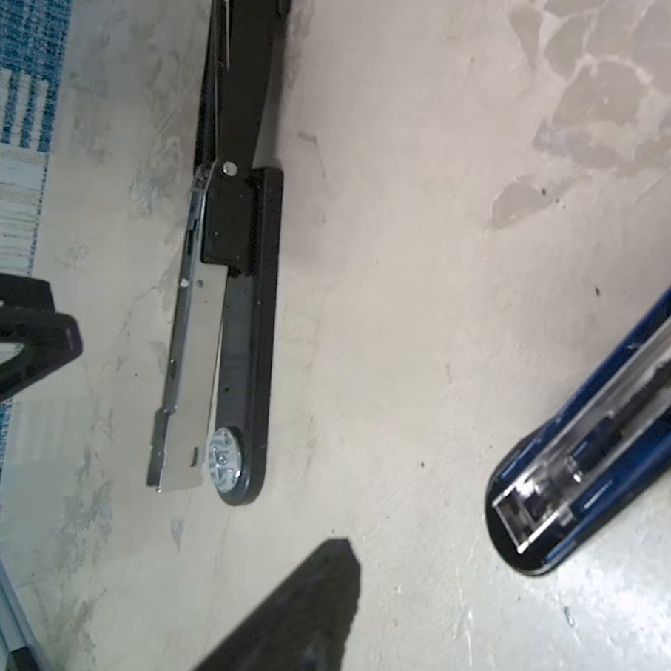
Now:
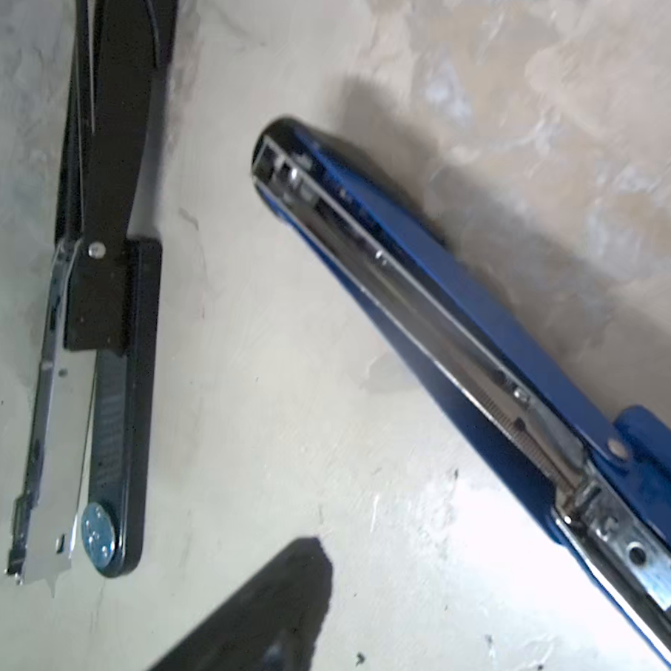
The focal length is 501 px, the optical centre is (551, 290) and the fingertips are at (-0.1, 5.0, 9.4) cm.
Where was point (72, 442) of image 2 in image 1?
[207, 352]
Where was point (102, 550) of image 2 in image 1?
[228, 478]
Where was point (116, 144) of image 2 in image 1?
[246, 78]
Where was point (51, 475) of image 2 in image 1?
[187, 382]
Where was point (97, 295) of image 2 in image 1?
[229, 212]
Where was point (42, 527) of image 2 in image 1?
[178, 435]
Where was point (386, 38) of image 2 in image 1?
out of view
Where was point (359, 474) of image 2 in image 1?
[487, 317]
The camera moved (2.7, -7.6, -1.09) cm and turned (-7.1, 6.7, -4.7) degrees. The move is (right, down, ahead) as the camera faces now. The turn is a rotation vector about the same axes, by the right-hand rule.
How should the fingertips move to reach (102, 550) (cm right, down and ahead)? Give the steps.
In image 1: (228, 478)
Lens distortion: small
With the camera's turn undone = (228, 478) rotated by (7.1, -6.7, 4.7) degrees = (139, 393)
Parallax in y = 393 - 550 = -157 px
Pixels from centre = 393 - 290 = 103 px
Depth = (focal length * move down - pixels from centre * move ahead) / parallax = (501 * (-7.6) - 103 * (-1.09)) / (-157) = (-3807.6 - (-112.27)) / (-157) = -3695.33 / (-157) = 23.5 cm
Right of the camera ~ -21.2 cm
Down from the camera ~ 11.5 cm
Offset = (right, down, depth) - fingertips = (-21.2, 11.5, 23.5) - (-0.1, 5.0, 9.4) = (-21.1, 6.5, 14.1) cm
Between the fingers? no
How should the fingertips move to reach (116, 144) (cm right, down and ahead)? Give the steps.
In image 1: (246, 78)
Lens distortion: small
With the camera's turn undone = (246, 78) rotated by (7.1, -6.7, 4.7) degrees = (158, -54)
Parallax in y = -54 - 144 = -198 px
Pixels from centre = -54 - 290 = -344 px
Depth = (focal length * move down - pixels from centre * move ahead) / parallax = (501 * (-7.6) - (-344) * (-1.09)) / (-198) = (-3807.6 - 374.96) / (-198) = -4182.56 / (-198) = 21.1 cm
Right of the camera ~ -18.4 cm
Down from the camera ~ -5.8 cm
Offset = (right, down, depth) - fingertips = (-18.4, -5.8, 21.1) - (-0.1, 5.0, 9.4) = (-18.3, -10.8, 11.7) cm
Between the fingers? no
